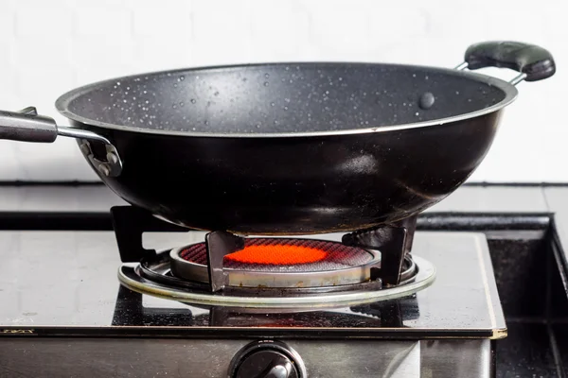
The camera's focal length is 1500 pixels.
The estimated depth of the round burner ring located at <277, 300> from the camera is 100.1 cm.
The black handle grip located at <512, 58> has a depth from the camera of 111.0 cm.
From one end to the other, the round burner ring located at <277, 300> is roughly 20.8 cm.
